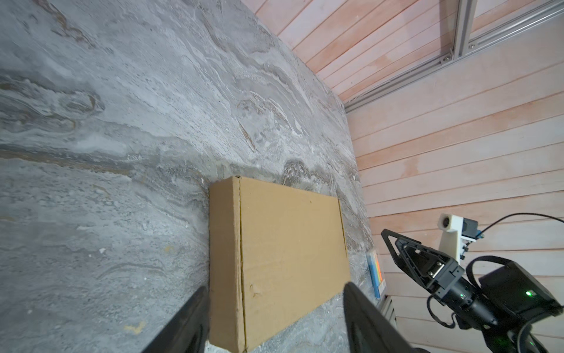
Operator: How much more must the gripper move forward for its fingers to be level with the paper box at <289, 245>? Answer in inches. Digits only.
Robot: 5.6
Operator: Would a move to the left bring the gripper in line with the paper box at <289, 245>? Reply YES or NO.
Robot: NO
